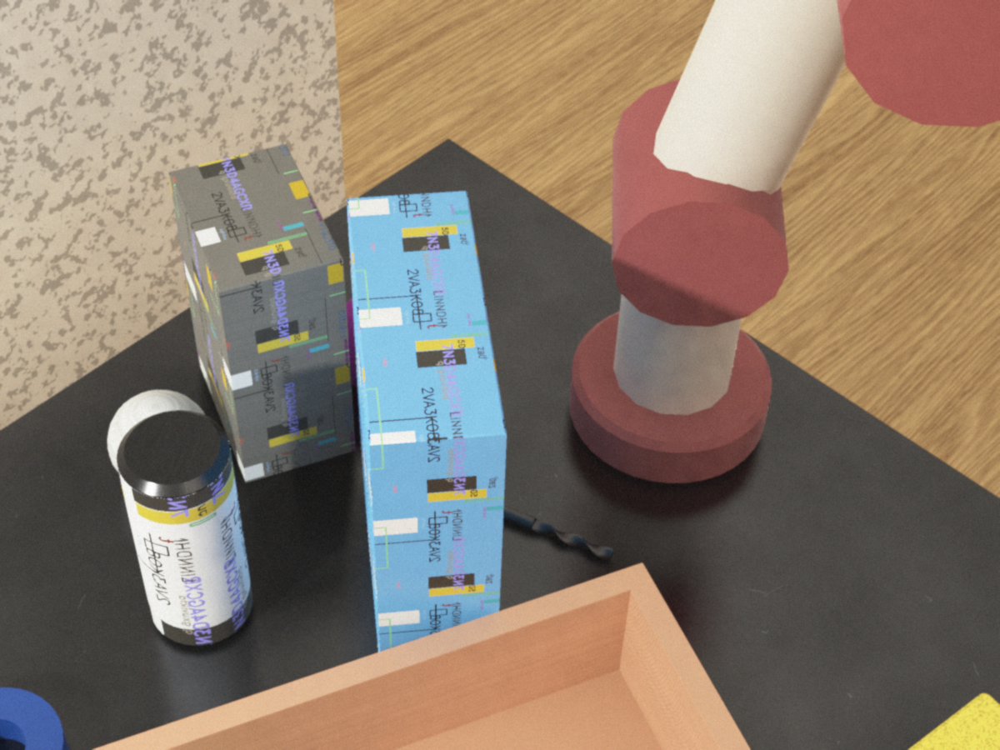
1. What's the distance to the box near (x=426, y=414) from the camera position (cm)? Answer in JSON.
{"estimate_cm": 71.5}
2. Camera-wise, the point at (x=691, y=559) or the can near (x=187, y=526), which is closer? Answer in JSON.
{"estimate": "can near (x=187, y=526)"}
3. What's the length of the vector from the can near (x=187, y=526) to the box near (x=426, y=414) (cm)? Answer in JSON.
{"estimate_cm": 15.3}
4. Does the point at (x=0, y=6) sit beyond the 80 cm mark from the camera? Answer in JSON.
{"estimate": true}
5. For my depth test, please say which of the point at (x=681, y=270) and the point at (x=257, y=131) is the farther object. Answer in JSON.
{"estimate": "point at (x=257, y=131)"}
6. How far is the point at (x=681, y=270) from the point at (x=691, y=559) (cm)? Answer in JSON.
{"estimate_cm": 17.3}
7. Please tell me the depth of the point at (x=647, y=688) as seen from the camera. Measure in cm. Answer in JSON.
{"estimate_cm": 83.8}
